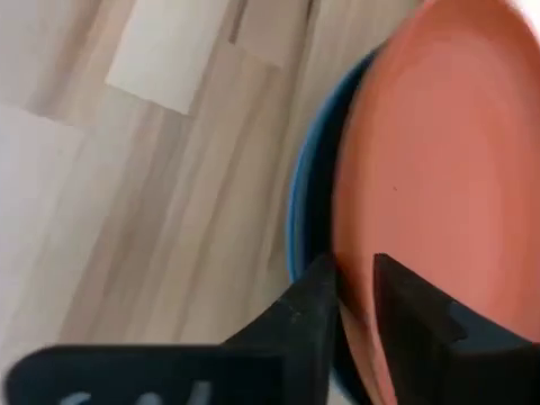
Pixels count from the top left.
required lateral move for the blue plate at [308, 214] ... left
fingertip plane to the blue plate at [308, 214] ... 0.019 metres
